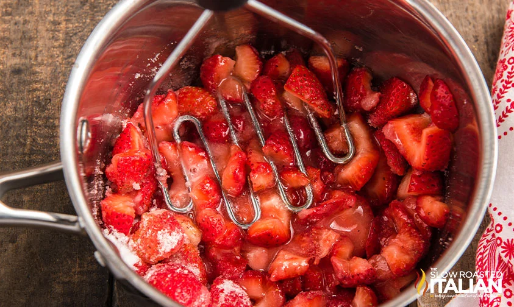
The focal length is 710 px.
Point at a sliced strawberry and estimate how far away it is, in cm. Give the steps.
Pixel: (361, 156)
Endpoints: (354, 189), (361, 116)
Size in pixels = √((361 - 354)² + (189 - 116)²) = 73 px
Actual size ≈ 3.3 cm
Distance from the camera = focal length × actual size / size in pixels = 710 × 3.3 / 73 = 32.1 cm
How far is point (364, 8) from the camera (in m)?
0.303
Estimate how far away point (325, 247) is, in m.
0.309
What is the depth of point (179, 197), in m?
0.316
